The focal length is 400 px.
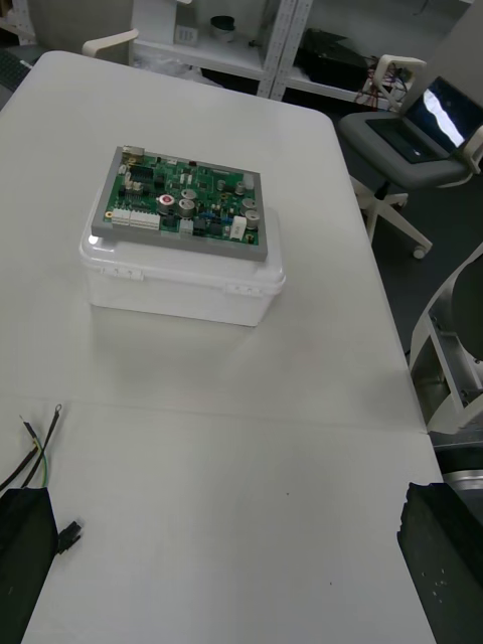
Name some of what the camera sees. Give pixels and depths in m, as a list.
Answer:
- plug (67, 534): 0.366 m

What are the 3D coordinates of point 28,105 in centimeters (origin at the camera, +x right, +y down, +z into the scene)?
(-41.8, -43.1, 78.0)

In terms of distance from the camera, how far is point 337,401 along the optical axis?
530 mm

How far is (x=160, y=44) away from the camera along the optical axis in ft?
7.796

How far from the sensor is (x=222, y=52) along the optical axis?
8.207ft

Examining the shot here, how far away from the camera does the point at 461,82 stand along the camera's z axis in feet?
5.250

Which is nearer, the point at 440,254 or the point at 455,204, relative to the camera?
the point at 440,254

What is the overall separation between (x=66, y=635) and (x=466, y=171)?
6.330 ft

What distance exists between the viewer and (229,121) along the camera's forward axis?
3.050 feet

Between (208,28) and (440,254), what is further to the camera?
(208,28)

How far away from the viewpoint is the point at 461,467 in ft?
1.694

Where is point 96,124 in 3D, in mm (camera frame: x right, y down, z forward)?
(-287, -398, 793)

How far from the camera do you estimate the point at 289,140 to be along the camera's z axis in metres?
0.944

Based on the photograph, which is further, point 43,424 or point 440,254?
point 440,254

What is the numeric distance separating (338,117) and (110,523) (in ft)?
9.492

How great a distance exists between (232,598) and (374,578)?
154mm

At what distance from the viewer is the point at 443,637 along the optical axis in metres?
0.087

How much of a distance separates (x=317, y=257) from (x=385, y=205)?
1.414 meters
